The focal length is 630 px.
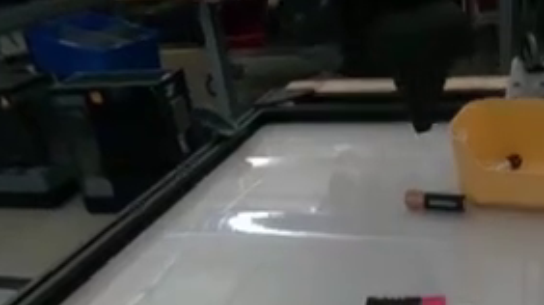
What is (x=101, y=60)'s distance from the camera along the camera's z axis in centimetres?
332.2

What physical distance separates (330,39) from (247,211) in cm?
20.2

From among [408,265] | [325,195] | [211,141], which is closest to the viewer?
[408,265]

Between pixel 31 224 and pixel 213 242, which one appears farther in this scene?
pixel 31 224

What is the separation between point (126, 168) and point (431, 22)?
2419 mm

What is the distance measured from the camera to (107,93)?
2.590 meters

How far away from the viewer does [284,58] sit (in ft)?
12.206

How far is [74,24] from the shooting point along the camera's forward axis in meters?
3.832

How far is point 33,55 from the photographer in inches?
147.43

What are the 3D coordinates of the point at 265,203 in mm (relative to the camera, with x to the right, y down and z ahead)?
(-4, 45, 558)

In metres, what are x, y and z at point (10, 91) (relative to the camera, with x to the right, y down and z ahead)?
(-1.031, -0.230, 2.813)

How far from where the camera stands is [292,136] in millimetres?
712

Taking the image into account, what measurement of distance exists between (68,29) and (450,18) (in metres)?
3.590

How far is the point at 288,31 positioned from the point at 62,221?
244.8 centimetres

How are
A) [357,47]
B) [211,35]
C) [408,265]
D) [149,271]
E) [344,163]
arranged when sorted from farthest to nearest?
[211,35] → [344,163] → [149,271] → [408,265] → [357,47]

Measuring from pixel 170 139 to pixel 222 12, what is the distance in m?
1.283

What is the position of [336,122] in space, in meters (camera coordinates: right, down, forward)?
(0.076, -0.034, 0.732)

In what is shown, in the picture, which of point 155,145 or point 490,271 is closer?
point 490,271

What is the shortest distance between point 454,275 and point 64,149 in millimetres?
2674

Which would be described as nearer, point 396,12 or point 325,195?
point 396,12

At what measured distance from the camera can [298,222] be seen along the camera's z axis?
1.677 feet

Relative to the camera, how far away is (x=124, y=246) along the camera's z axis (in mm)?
524

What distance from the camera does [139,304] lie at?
1.440 feet
